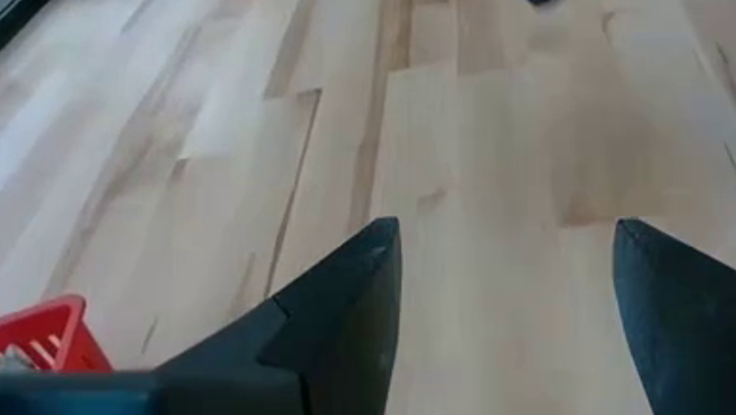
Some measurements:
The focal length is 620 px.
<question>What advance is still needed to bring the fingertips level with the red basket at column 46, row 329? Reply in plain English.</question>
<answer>Looking down the gripper's axis, the fingertips are behind the red basket at column 46, row 329 by 9.1 centimeters.</answer>
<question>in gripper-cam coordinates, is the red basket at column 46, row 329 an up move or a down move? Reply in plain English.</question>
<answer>Going by the hand-eye camera, the hand must shift toward the red basket at column 46, row 329 down.</answer>
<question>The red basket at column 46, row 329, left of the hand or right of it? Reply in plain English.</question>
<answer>Measured against the claw, the red basket at column 46, row 329 lies left.</answer>
